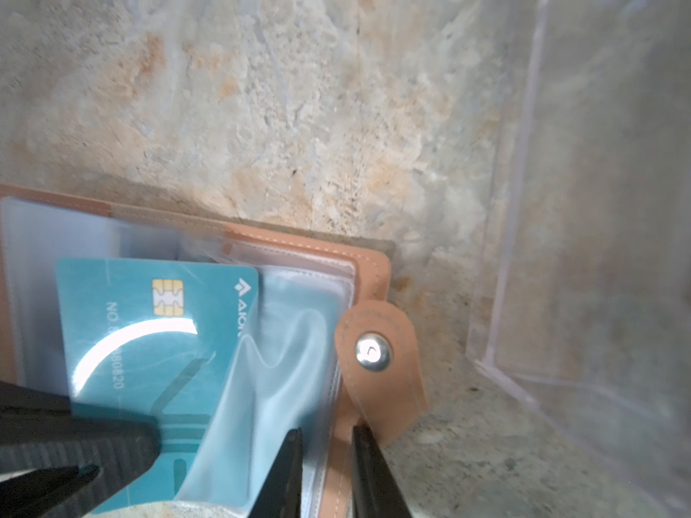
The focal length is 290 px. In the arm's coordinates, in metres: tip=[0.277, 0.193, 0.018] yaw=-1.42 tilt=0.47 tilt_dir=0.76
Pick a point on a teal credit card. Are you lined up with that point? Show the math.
Teal credit card: at (153, 317)
Where the gripper would land: (333, 434)
Error right in the picture ≈ -0.053 m
Error up in the picture ≈ 0.037 m
Picture right, in the arm's axes = (cos(yaw), sin(yaw)) = (cos(-1.42), sin(-1.42)) = (0.150, -0.989)
Picture up, in the arm's axes = (-sin(yaw), cos(yaw)) = (0.989, 0.150)
Move = error right × picture right + error up × picture up = -0.053 × (0.150, -0.989) + 0.037 × (0.989, 0.150) = (0.029, 0.058) m
Target = tip + move = (0.277, 0.193) + (0.029, 0.058) = (0.306, 0.251) m
Length of the move = √(0.029² + 0.058²) = 0.065 m
Lined up (within 0.02 m)? 0.065 ≥ 0.02, so no
